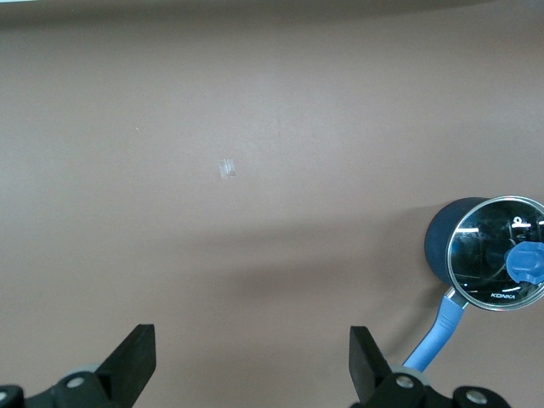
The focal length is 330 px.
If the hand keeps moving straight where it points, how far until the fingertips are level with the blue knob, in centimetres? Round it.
27 centimetres

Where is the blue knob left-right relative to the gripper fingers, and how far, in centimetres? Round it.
34 centimetres to the right

